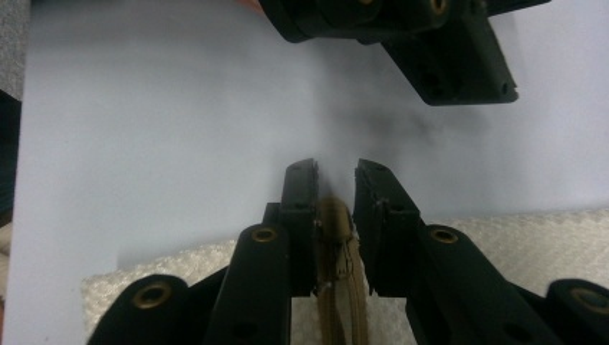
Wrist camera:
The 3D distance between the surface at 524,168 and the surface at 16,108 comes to 39.1 centimetres.
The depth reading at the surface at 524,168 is 11.6 centimetres.
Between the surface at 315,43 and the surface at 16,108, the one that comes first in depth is the surface at 315,43.
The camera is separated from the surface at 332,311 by 10.3 centimetres.
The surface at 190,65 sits 12.4 centimetres from the camera.
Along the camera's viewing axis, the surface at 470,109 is 12.1 centimetres out.
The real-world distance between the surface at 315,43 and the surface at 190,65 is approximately 5.1 centimetres.
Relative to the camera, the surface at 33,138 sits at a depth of 11.7 centimetres.
